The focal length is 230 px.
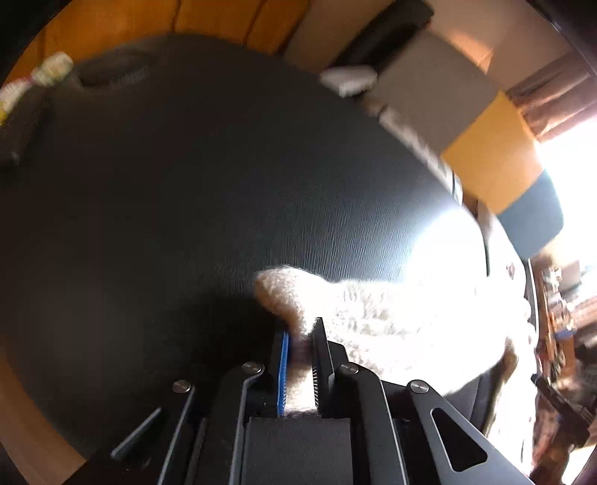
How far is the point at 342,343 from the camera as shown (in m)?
0.150

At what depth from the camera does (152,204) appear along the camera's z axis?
0.136 meters

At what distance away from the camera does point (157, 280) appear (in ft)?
0.392

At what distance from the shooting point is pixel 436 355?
0.186 meters

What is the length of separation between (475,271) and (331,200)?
0.288 metres

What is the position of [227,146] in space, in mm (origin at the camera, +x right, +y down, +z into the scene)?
(-65, -105, 186)

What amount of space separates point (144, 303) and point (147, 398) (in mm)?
56

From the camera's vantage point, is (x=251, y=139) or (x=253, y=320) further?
(x=251, y=139)

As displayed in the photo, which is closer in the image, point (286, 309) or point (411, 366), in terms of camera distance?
point (286, 309)

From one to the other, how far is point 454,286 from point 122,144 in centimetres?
39.7

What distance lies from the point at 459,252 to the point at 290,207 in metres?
0.281

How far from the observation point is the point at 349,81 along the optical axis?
0.508 m

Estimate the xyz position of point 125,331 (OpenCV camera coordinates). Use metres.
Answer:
(-0.098, 0.041, 0.100)

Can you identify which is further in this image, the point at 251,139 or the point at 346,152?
the point at 346,152

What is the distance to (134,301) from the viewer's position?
10.9 cm

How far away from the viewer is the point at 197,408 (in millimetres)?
64

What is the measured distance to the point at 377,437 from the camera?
0.046 m

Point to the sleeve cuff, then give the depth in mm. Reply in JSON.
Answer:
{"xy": [287, 295], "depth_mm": 120}
